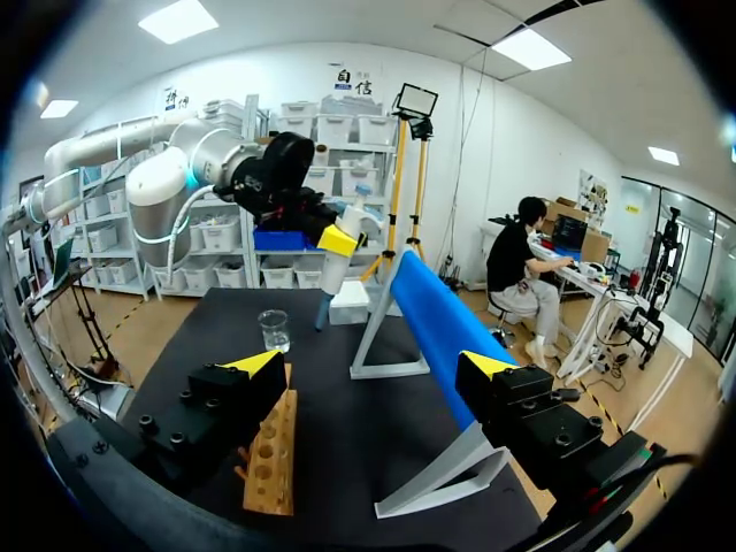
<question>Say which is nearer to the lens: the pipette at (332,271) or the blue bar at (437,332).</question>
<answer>the blue bar</answer>
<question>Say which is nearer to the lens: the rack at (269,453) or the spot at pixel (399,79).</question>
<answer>the rack at (269,453)</answer>
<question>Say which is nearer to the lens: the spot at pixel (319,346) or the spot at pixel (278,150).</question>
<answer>the spot at pixel (278,150)</answer>
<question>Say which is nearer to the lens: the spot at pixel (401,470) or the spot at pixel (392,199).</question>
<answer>the spot at pixel (401,470)</answer>
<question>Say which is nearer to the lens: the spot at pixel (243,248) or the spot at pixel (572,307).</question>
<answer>the spot at pixel (243,248)</answer>
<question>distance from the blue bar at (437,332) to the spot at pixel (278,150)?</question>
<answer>25.6 centimeters</answer>
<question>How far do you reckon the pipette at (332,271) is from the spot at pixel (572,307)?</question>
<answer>326.8 centimeters</answer>
